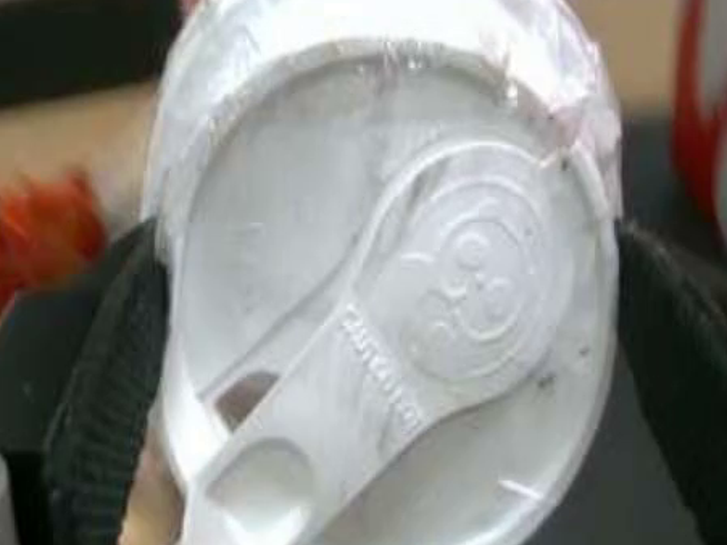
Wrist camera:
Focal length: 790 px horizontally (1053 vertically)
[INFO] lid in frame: Yep
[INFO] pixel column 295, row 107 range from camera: 11 cm
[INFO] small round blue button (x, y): No small round blue button visible
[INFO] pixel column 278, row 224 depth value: 11 cm
